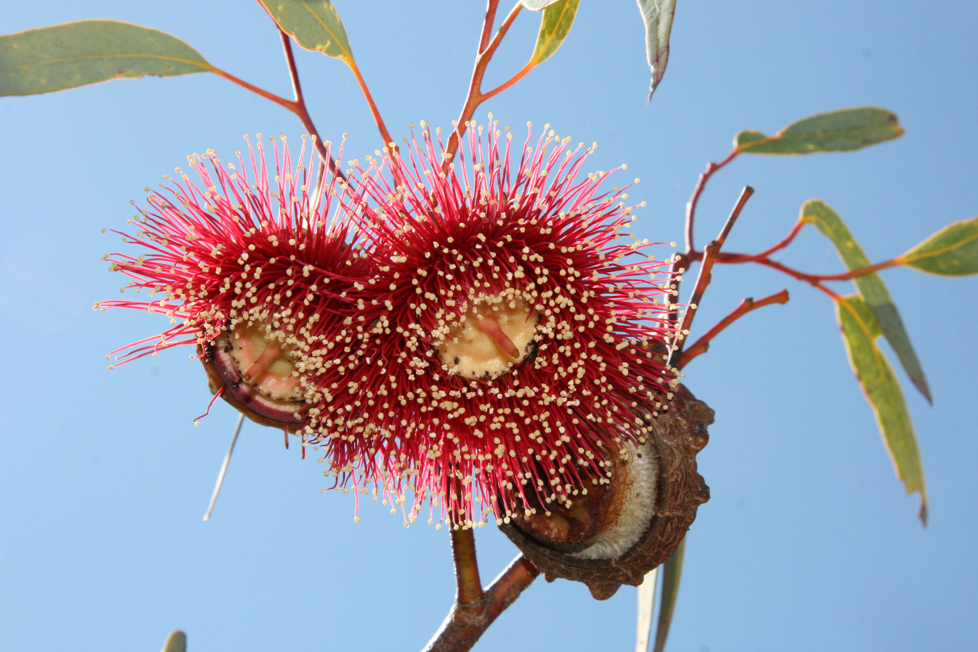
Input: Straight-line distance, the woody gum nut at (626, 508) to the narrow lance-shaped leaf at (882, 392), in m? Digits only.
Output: 0.073
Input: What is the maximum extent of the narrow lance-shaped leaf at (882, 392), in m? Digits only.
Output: 0.055
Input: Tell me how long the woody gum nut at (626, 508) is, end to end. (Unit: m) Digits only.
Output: 0.046
